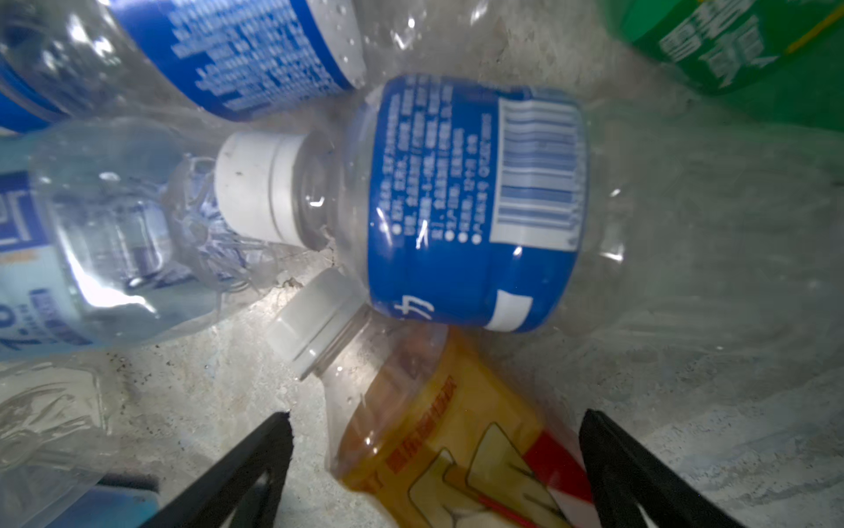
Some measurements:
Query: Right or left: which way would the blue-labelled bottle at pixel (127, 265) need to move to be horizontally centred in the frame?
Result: Right.
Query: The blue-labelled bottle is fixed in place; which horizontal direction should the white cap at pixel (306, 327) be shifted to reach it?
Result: Left.
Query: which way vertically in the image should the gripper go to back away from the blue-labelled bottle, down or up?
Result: Down.
